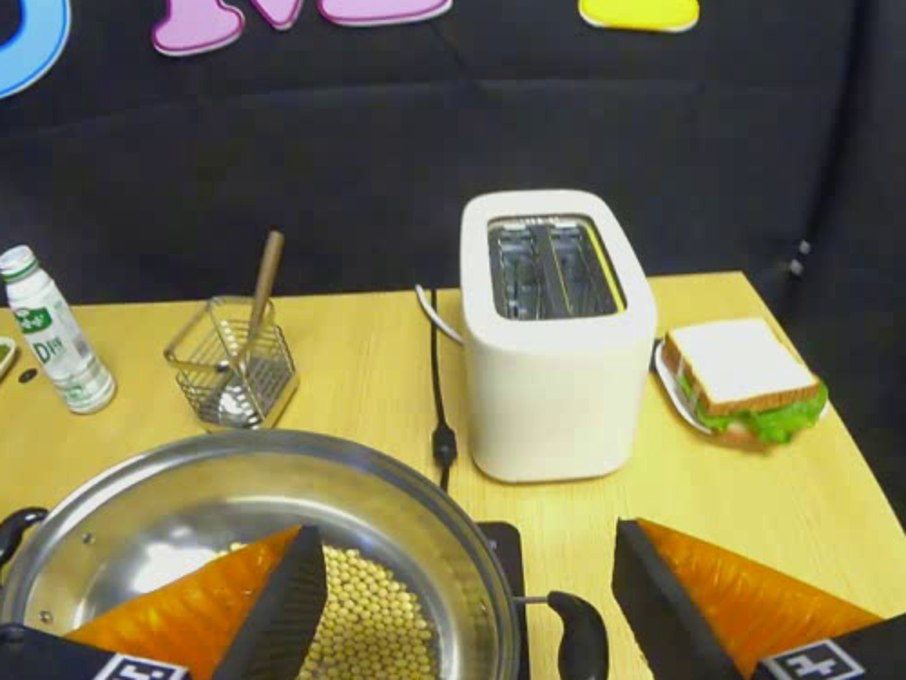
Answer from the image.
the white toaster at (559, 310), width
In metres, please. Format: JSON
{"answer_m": 0.118}

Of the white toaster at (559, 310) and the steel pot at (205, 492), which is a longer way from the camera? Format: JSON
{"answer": "white toaster"}

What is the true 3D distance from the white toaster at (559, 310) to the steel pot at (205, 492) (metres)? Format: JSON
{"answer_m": 0.260}

